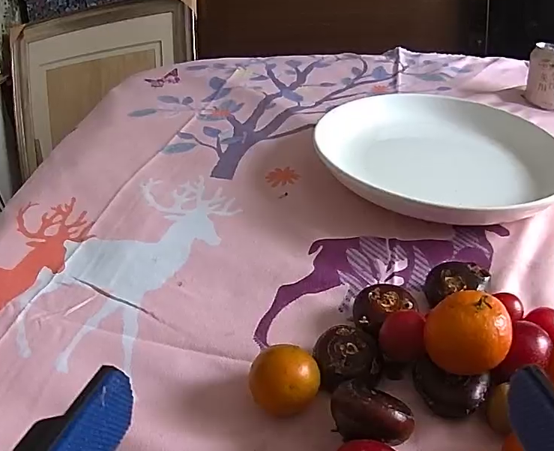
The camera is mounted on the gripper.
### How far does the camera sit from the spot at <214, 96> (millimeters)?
~650mm

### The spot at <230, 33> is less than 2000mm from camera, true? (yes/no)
Yes

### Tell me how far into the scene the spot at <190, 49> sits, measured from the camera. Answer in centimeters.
~128.5cm

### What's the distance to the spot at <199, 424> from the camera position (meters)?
~0.233m

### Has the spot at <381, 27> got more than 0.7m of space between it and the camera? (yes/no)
Yes

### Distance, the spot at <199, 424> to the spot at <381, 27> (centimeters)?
~128.8cm

